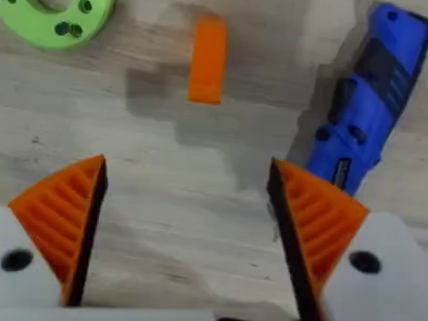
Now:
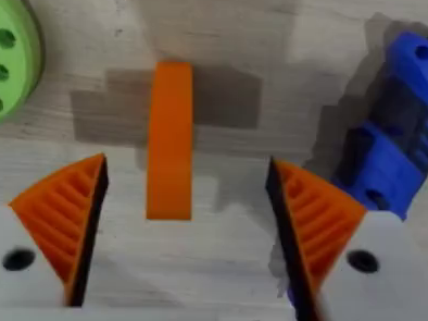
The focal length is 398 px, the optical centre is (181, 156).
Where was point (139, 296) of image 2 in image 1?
[156, 228]
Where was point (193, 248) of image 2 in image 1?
[207, 184]
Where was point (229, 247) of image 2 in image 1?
[237, 186]
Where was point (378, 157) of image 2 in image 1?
[359, 98]
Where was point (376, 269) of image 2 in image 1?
on the gripper
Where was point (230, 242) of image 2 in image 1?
[238, 181]
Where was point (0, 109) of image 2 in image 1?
[79, 36]
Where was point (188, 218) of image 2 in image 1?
[220, 100]
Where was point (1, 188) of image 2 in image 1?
[61, 112]
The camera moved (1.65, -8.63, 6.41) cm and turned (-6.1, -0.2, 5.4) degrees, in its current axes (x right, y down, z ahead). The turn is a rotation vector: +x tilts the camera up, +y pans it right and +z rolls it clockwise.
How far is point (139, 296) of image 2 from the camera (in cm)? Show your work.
Same point in image 1: (156, 228)
Lens distortion: small
Corrected for the turn = (156, 228) rotated by (6.1, 0.2, -5.4) degrees = (163, 187)
Parallax in y = 187 - 296 = -109 px
Pixels from centre = 187 - 156 = 31 px
Depth = (focal length × move down - pixels from centre × move ahead) / parallax = (398 × (-8.63) - 31 × 6.41) / (-109) = (-3434.74 - 198.71) / (-109) = -3633.45 / (-109) = 33.3 cm
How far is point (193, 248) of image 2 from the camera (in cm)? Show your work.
Same point in image 1: (207, 184)
Lens distortion: small
Corrected for the turn = (207, 184) rotated by (6.1, 0.2, -5.4) degrees = (209, 139)
Parallax in y = 139 - 248 = -109 px
Pixels from centre = 139 - 156 = -17 px
Depth = (focal length × move down - pixels from centre × move ahead) / parallax = (398 × (-8.63) - (-17) × 6.41) / (-109) = (-3434.74 - (-108.97)) / (-109) = -3325.77 / (-109) = 30.5 cm
